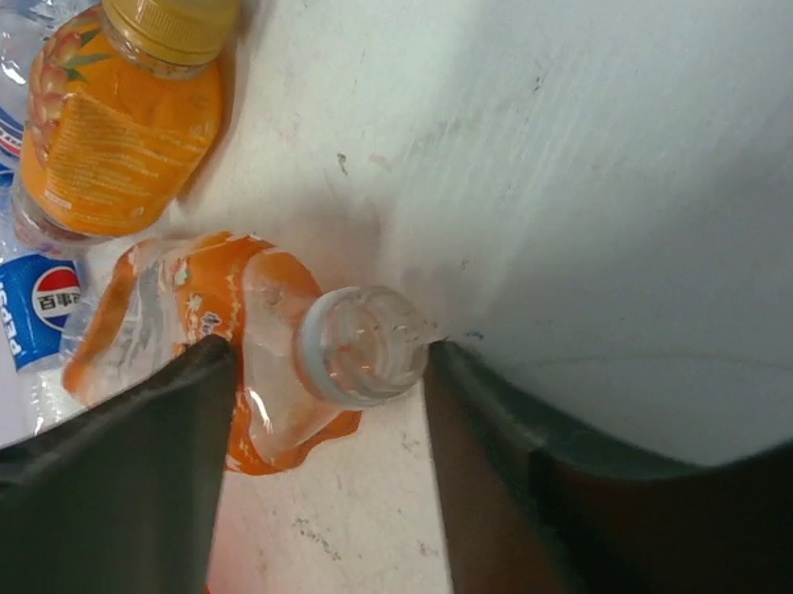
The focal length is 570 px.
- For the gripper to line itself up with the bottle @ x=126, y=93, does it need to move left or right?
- Left
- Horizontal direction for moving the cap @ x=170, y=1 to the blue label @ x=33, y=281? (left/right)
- Left
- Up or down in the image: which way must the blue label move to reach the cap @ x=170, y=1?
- Up
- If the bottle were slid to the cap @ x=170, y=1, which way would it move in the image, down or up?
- Up
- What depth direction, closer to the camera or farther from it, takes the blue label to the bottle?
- Closer
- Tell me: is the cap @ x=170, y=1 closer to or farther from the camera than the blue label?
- Closer
